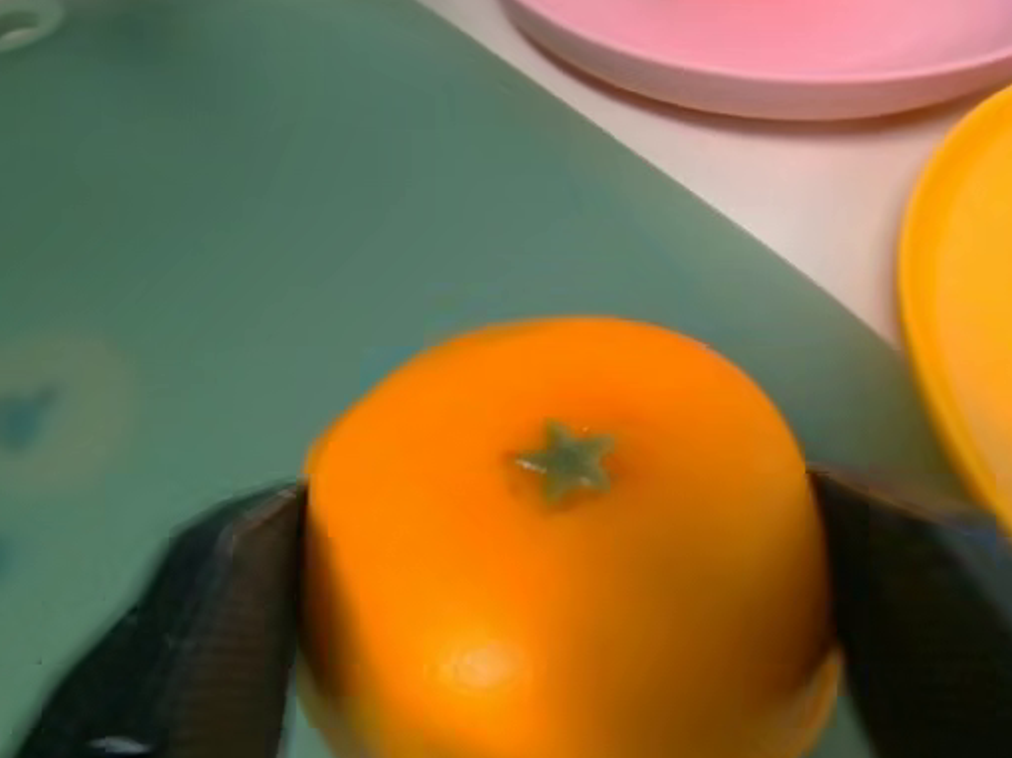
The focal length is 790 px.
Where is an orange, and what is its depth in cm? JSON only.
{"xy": [569, 635], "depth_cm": 7.7}
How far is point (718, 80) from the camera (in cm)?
20.8
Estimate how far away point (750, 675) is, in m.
0.080
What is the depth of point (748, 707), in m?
0.080
